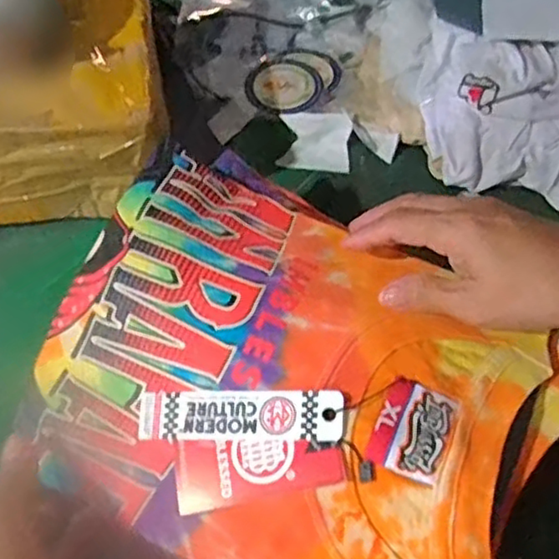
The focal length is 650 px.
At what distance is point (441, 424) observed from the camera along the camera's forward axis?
0.324 m

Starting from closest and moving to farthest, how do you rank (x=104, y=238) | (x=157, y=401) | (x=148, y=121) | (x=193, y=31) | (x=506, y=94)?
1. (x=157, y=401)
2. (x=104, y=238)
3. (x=148, y=121)
4. (x=506, y=94)
5. (x=193, y=31)

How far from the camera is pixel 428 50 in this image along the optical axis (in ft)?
1.973

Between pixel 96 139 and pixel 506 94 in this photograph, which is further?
pixel 506 94

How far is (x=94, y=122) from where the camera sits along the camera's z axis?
1.504ft

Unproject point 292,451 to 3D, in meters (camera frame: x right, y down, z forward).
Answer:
(0.007, 0.088, 0.327)

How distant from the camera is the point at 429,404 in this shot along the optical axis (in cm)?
33.1

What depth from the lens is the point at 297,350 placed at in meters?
0.351

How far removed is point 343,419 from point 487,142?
327 mm

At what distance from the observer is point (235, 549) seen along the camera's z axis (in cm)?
31.6

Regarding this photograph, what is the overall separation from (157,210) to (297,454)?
171 millimetres

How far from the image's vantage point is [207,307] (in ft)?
1.205

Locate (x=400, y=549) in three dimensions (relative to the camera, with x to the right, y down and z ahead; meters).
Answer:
(0.059, 0.133, 0.306)

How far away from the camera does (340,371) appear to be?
34.2 cm

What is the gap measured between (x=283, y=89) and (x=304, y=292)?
0.312 meters

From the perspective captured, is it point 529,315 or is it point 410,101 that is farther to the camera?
point 410,101

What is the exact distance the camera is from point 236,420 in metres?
0.342

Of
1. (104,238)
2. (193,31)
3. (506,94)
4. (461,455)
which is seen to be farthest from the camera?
(193,31)

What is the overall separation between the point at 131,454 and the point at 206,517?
5.7cm

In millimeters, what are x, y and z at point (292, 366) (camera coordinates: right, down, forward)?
(7, 47, 347)

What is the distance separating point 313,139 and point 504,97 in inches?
6.53

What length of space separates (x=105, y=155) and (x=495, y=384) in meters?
0.310

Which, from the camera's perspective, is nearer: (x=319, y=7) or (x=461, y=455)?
(x=461, y=455)
